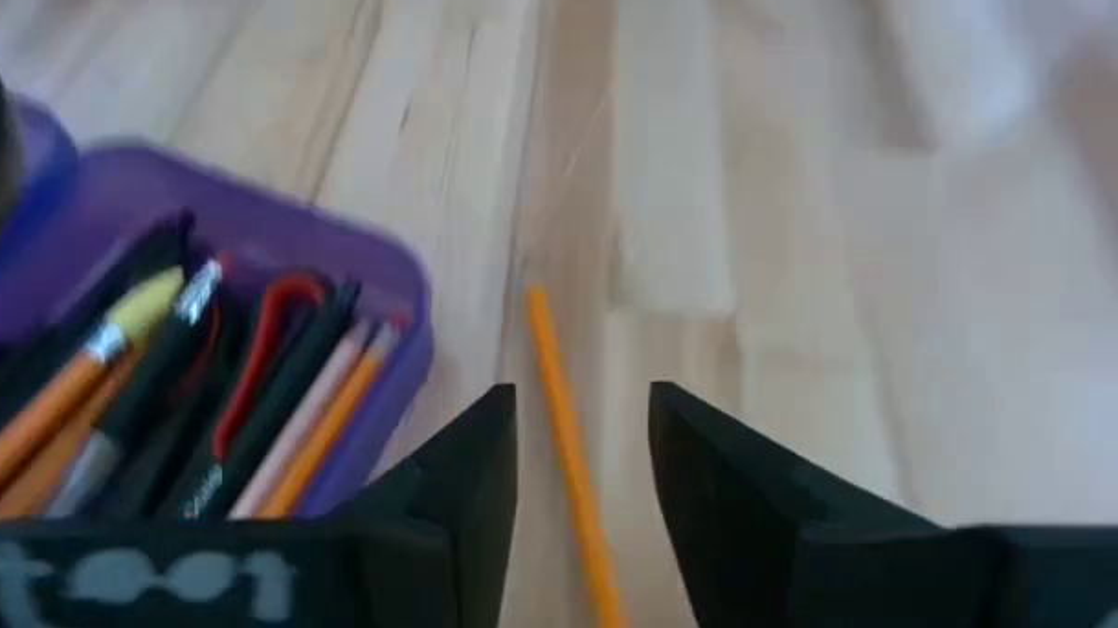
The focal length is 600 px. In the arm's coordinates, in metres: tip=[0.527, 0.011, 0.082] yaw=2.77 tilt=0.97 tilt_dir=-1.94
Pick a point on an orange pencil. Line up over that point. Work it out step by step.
Orange pencil: at (92, 357)
Spot straight below the gripper: (572, 522)
Error right in the image ≈ -0.134 m
Error up in the image ≈ 0.036 m
Image right, in the arm's axes = (cos(yaw), sin(yaw)) = (cos(2.77), sin(2.77)) = (-0.932, 0.363)
Image up, in the arm's axes = (-sin(yaw), cos(yaw)) = (-0.363, -0.932)
Move = error right × image right + error up × image up = -0.134 × (-0.932, 0.363) + 0.036 × (-0.363, -0.932) = (0.112, -0.082) m
Target = tip + move = (0.527, 0.011) + (0.112, -0.082) = (0.639, -0.071) m
Distance to move = √(0.112² + (-0.082)²) = 0.139 m
Lined up before the move (within 0.02 m)? 0.139 ≥ 0.02, so no
